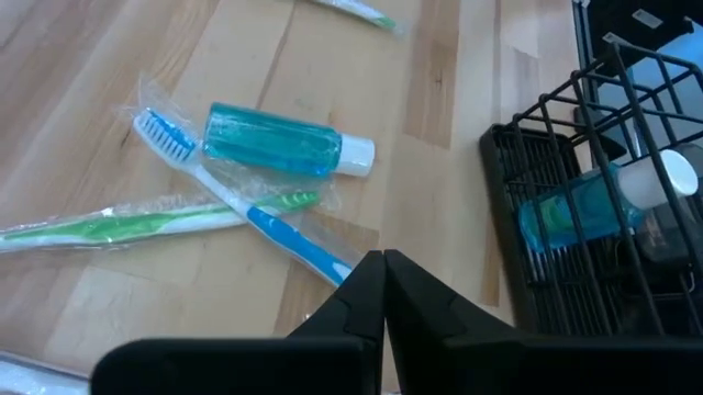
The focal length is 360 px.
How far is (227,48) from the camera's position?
21.8 centimetres

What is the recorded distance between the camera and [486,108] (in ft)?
0.927

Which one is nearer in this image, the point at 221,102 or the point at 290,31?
the point at 221,102

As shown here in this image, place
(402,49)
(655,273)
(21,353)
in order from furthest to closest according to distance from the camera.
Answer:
(402,49) > (655,273) > (21,353)

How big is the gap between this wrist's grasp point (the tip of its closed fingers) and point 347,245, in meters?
0.094

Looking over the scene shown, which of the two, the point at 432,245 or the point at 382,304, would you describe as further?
the point at 432,245

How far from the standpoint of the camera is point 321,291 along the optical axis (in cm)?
18.8

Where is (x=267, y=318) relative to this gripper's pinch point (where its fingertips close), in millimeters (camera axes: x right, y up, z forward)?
(-52, -39, 65)

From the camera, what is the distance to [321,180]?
0.209 m

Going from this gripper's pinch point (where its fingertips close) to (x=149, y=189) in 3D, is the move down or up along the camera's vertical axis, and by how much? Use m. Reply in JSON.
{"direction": "up", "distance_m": 0.025}

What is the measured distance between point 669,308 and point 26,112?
38.2 centimetres

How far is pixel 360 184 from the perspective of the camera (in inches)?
8.60

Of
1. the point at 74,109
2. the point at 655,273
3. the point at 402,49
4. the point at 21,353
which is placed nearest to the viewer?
the point at 21,353

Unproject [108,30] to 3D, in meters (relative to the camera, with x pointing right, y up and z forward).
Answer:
(-0.136, 0.095, 0.195)

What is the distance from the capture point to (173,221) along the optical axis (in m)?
0.165

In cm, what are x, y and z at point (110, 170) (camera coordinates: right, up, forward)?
(-11.9, 1.5, 17.2)

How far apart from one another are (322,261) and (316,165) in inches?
2.03

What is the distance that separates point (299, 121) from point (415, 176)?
0.084m

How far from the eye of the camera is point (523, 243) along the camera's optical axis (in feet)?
0.753

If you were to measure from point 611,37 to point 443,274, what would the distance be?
21.13 inches

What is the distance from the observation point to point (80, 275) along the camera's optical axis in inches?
6.03

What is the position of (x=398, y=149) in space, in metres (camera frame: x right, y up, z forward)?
(0.030, 0.034, 0.238)

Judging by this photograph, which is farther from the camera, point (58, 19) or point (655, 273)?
point (655, 273)

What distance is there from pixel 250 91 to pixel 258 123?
0.039 meters

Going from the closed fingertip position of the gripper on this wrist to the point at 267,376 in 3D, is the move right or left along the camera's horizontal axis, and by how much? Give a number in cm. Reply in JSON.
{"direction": "left", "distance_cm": 1.9}

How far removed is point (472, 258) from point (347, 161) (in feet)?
0.340

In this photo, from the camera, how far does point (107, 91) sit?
0.184 m
